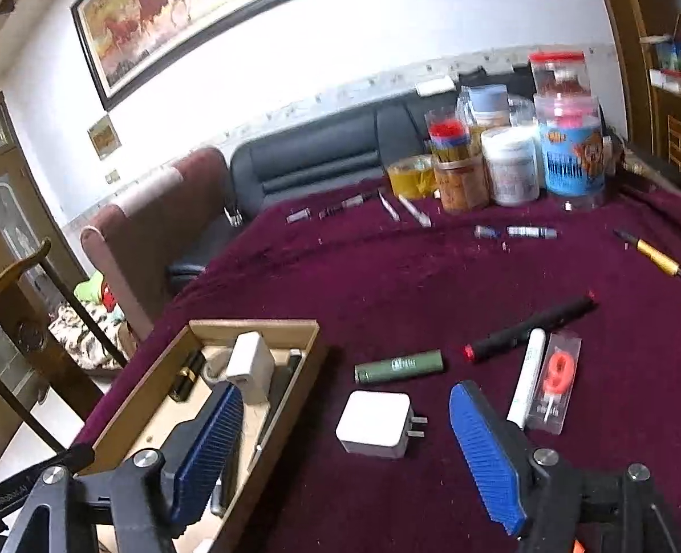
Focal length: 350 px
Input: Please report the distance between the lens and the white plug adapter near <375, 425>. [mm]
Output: 240 millimetres.
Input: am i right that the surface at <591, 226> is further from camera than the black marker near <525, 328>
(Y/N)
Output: Y.
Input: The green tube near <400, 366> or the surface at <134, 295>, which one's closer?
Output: The green tube near <400, 366>.
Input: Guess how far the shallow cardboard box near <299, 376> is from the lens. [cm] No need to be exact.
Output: 30 centimetres.
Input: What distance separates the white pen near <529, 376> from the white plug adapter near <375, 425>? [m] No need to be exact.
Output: 0.13 metres.
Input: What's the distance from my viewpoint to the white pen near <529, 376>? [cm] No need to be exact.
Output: 24 centimetres.
